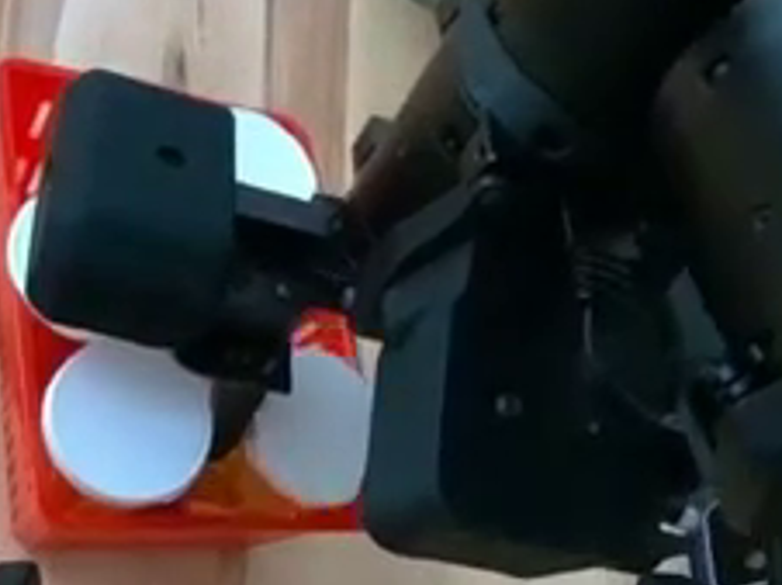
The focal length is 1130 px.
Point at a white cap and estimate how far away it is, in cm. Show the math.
Location: (126, 420)
Edge pixels: (42, 406), (211, 445)
Span in pixels = √((211 − 42)² + (445 − 406)²) = 173 px
Real span ≈ 4.6 cm
Distance from the camera = focal length × real span ÷ span in pixels = 1130 × 4.6 ÷ 173 = 30.0 cm
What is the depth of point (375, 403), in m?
0.222
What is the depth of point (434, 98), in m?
0.222
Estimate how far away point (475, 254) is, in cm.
21.0
